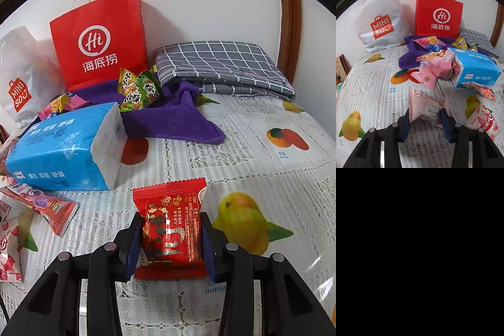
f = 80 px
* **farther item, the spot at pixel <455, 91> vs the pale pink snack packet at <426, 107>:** The spot at pixel <455, 91>
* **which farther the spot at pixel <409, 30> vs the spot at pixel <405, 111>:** The spot at pixel <409, 30>
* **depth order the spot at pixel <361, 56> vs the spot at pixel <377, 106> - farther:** The spot at pixel <361, 56>
